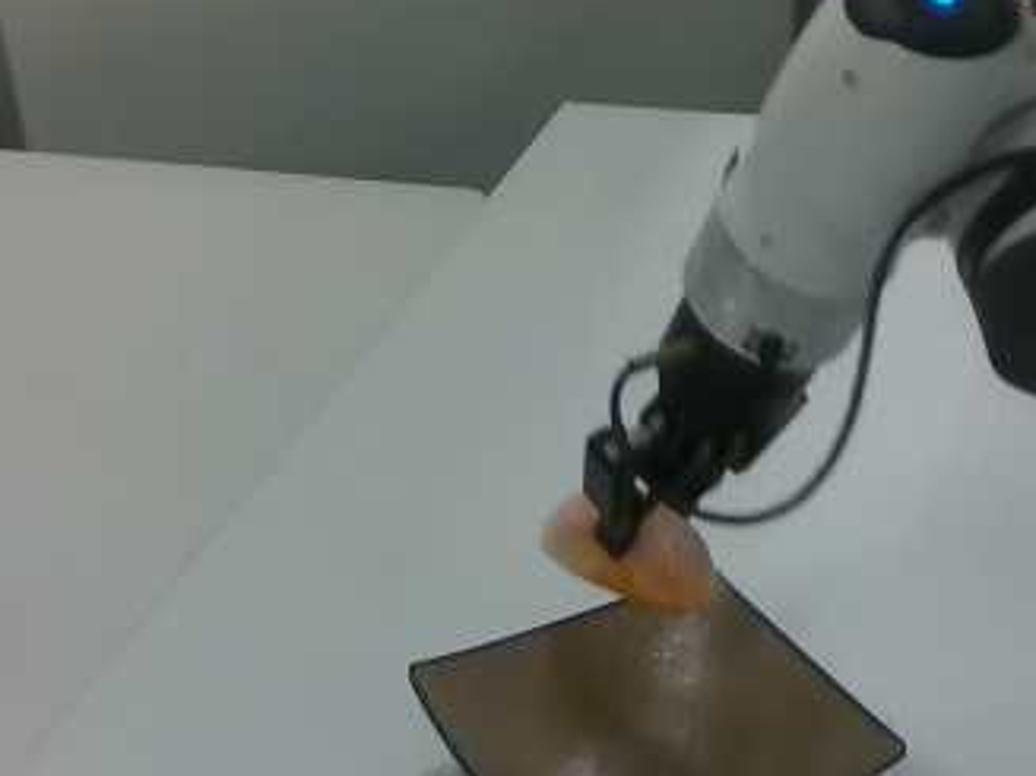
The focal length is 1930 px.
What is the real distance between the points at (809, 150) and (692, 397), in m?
0.16
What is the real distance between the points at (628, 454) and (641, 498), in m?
0.05
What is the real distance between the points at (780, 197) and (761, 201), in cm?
1.4
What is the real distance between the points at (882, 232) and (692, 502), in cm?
25.1
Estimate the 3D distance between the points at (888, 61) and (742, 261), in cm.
11.9
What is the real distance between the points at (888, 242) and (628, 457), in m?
0.17
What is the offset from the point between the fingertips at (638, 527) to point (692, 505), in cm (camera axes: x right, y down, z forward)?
2.8, -1.2, -1.1
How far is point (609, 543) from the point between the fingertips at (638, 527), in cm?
3.3
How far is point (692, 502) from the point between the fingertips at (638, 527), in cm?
3.3
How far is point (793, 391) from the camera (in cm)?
92.7
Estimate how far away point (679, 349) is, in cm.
92.9
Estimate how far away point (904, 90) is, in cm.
77.2
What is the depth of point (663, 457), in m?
0.98
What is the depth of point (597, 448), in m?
0.96
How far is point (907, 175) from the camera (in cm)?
80.2
